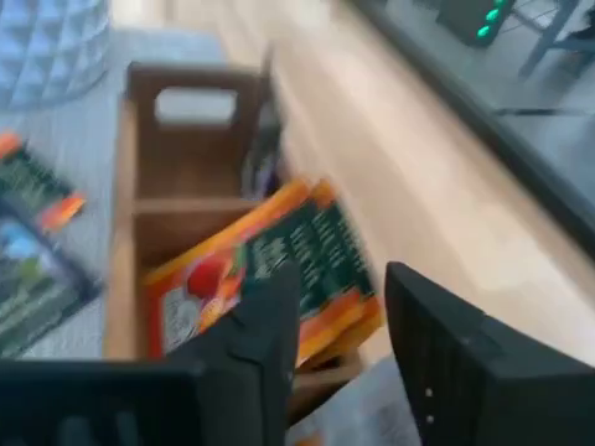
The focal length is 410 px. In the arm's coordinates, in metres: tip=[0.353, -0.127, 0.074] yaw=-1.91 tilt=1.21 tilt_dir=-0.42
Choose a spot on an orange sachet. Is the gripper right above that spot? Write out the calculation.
Orange sachet: pixel (325, 253)
Where the gripper would land: (315, 340)
Gap right in the picture ~ 0.001 m
Gap up in the picture ~ 0.027 m
Picture right, in the arm's axes = (cos(yaw), sin(yaw)) = (cos(-1.91), sin(-1.91)) = (-0.333, -0.943)
Picture up, in the arm's axes = (-sin(yaw), cos(yaw)) = (0.943, -0.333)
Move = gap right * picture right + gap up * picture up = 0.001 * (-0.333, -0.943) + 0.027 * (0.943, -0.333) = (0.025, -0.010) m
Target = tip + move = (0.353, -0.127) + (0.025, -0.010) = (0.378, -0.137) m
Length of the move = sqrt(0.025**2 + (-0.010)**2) = 0.027 m
Lined up (within 0.02 m)? 0.027 >= 0.02, so no
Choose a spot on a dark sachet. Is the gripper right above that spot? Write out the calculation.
Dark sachet: pixel (264, 138)
Where the gripper would land: (315, 340)
Gap right in the picture ~ -0.024 m
Gap up in the picture ~ 0.103 m
Picture right, in the arm's axes = (cos(yaw), sin(yaw)) = (cos(-1.91), sin(-1.91)) = (-0.333, -0.943)
Picture up, in the arm's axes = (-sin(yaw), cos(yaw)) = (0.943, -0.333)
Move = gap right * picture right + gap up * picture up = -0.024 * (-0.333, -0.943) + 0.103 * (0.943, -0.333) = (0.105, -0.012) m
Target = tip + move = (0.353, -0.127) + (0.105, -0.012) = (0.458, -0.139) m
Length of the move = sqrt(0.105**2 + (-0.012)**2) = 0.106 m
Lined up (within 0.02 m)? 0.106 >= 0.02, so no
